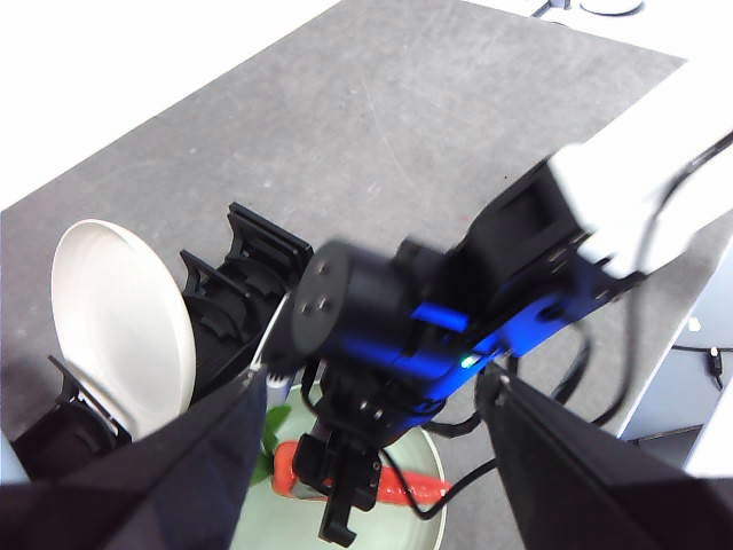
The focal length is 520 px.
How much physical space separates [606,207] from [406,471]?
28.3cm

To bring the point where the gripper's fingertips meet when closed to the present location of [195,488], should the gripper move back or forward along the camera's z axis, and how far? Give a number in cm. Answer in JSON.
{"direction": "back", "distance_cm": 4.3}

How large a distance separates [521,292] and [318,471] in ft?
0.557

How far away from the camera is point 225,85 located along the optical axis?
33.29 inches

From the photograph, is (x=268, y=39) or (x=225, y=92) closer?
(x=225, y=92)

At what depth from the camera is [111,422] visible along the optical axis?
1.521 feet

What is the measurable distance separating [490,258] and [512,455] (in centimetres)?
14.9

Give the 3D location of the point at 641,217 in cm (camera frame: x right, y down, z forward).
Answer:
(12.1, -2.7, 23.7)

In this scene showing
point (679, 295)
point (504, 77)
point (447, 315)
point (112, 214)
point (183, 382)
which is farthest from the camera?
point (504, 77)

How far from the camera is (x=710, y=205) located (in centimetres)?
23.6

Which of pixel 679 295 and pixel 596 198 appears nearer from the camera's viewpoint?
pixel 596 198

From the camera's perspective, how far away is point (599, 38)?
2.713ft

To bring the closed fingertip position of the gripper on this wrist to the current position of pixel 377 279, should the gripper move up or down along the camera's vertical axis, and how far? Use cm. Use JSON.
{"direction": "up", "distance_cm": 2.5}

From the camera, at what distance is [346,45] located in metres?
0.892

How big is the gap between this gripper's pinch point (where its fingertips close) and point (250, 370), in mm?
31

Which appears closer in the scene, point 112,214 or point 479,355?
point 479,355

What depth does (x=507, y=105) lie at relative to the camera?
74.4cm

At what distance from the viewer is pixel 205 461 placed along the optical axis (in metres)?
0.093

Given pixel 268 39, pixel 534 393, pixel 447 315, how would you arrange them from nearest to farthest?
pixel 534 393
pixel 447 315
pixel 268 39

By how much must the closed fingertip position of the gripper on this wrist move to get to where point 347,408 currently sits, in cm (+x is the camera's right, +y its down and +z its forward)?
(-1.6, 4.9, 16.4)

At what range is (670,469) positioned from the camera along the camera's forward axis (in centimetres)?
8.0

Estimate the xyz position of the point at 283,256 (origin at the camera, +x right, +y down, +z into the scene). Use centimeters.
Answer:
(-9.4, -2.0, 53.2)

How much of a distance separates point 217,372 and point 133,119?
0.479m

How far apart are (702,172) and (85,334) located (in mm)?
511

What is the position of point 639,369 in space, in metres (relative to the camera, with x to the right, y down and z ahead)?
(0.243, 0.086, 0.481)

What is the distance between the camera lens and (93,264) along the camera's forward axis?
1.566 feet

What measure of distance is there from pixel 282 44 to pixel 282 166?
33.3 centimetres
